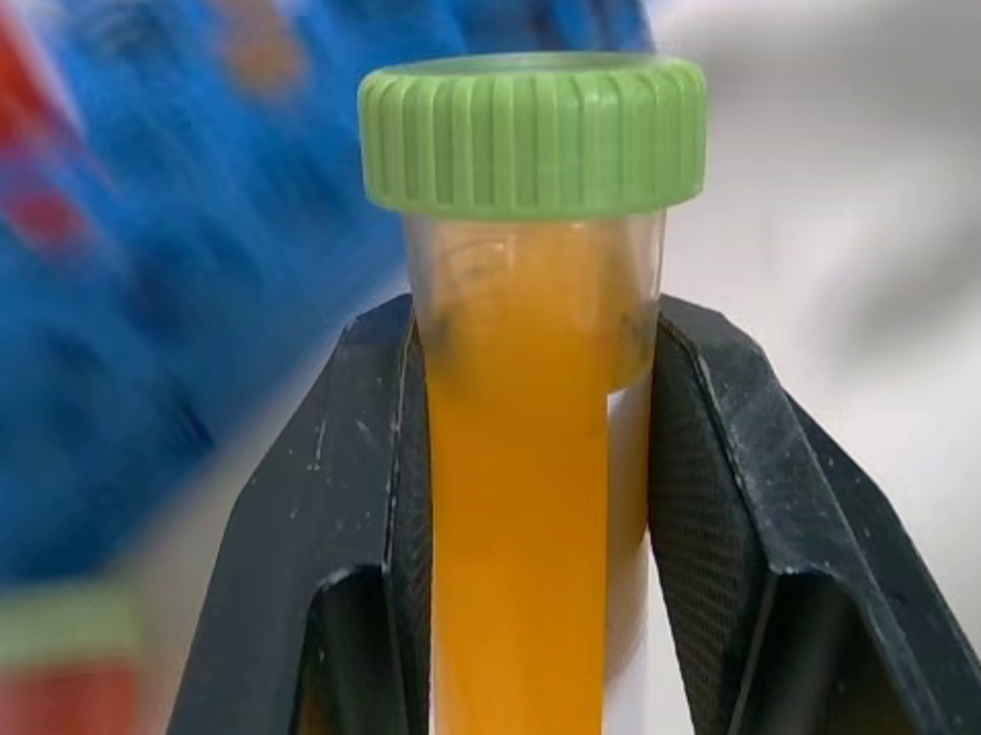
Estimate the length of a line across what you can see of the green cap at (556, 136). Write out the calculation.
Physical span ≈ 3.1 cm
Edge pixels: (362, 136), (704, 136)
Span in pixels = 704 - 362 = 342 px
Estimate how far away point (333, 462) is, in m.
0.07
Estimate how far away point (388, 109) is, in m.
0.07
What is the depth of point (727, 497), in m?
0.06
